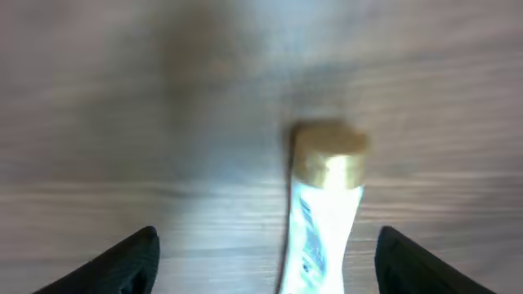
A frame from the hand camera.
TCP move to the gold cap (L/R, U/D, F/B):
4.3 cm to the right; 0.1 cm up; 8.1 cm forward.
